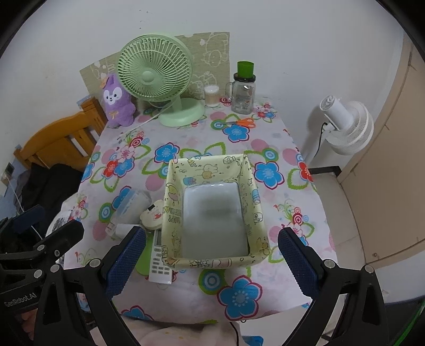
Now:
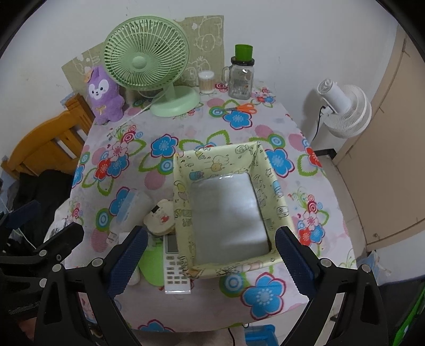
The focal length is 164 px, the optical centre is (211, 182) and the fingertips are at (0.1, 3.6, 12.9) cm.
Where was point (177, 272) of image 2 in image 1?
[161, 263]
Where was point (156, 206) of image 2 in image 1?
[153, 205]
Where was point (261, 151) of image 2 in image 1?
[246, 162]
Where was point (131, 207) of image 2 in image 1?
[130, 203]
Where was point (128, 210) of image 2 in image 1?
[128, 204]
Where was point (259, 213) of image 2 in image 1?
[242, 219]
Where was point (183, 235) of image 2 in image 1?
[168, 228]
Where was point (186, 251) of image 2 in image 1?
[168, 243]
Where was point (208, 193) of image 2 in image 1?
[199, 198]
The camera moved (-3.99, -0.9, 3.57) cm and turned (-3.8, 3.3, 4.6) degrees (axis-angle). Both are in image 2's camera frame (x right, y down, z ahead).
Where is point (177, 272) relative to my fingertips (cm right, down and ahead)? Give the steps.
In image 1: (161, 263)
Lens distortion: large, but it mostly cancels out here
Corrected for the turn = (161, 263) rotated by (3.8, -3.3, -4.6) degrees = (158, 255)
Parallax in x = 158 - 177 = -19 px
Pixels from centre = 158 - 211 = -53 px
Depth = (focal length * move right - pixels from centre * move ahead) / parallax = (164 * (-3.99) - (-53) * 3.57) / (-19) = (-654.36 - (-189.21)) / (-19) = -465.15 / (-19) = 24.5 cm
Right of the camera: about -5.8 cm
Down from the camera: about 15.3 cm
Offset = (right, down, depth) - fingertips = (-5.8, 15.3, 24.5) - (0.1, 3.6, 12.9) = (-5.9, 11.7, 11.6) cm
Between the fingers? no
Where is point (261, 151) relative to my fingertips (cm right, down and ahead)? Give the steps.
In image 1: (246, 162)
Lens distortion: small
Corrected for the turn = (246, 162) rotated by (3.8, -3.3, -4.6) degrees = (234, 149)
Parallax in x = 234 - 261 = -27 px
Pixels from centre = 234 - 211 = 23 px
Depth = (focal length * move right - pixels from centre * move ahead) / parallax = (164 * (-3.99) - 23 * 3.57) / (-27) = (-654.36 - 82.11) / (-27) = -736.47 / (-27) = 27.3 cm
Right of the camera: about 8.7 cm
Down from the camera: about -5.4 cm
Offset = (right, down, depth) - fingertips = (8.7, -5.4, 27.3) - (0.1, 3.6, 12.9) = (8.6, -9.0, 14.4) cm
Between the fingers? no
